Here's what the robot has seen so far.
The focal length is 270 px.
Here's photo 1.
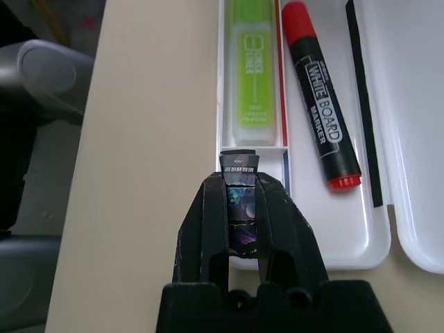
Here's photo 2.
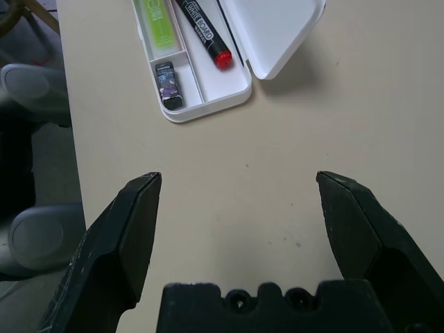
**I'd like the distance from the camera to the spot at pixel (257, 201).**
226 millimeters

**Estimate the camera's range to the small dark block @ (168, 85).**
246 millimeters

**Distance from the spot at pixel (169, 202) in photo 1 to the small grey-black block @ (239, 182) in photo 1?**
59 millimeters

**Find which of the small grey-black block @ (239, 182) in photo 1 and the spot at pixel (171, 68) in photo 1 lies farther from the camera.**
the spot at pixel (171, 68) in photo 1

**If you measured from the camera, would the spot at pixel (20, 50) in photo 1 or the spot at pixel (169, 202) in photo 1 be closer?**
the spot at pixel (169, 202) in photo 1

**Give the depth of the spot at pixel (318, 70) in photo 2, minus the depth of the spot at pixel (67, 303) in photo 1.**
116 millimeters

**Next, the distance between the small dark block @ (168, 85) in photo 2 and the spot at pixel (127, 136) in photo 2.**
60 millimeters

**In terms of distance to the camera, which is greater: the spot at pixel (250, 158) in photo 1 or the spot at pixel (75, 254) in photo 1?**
the spot at pixel (75, 254) in photo 1

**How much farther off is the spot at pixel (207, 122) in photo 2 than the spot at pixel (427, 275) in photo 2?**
182 millimeters

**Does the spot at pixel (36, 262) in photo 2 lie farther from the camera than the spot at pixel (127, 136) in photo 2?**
yep

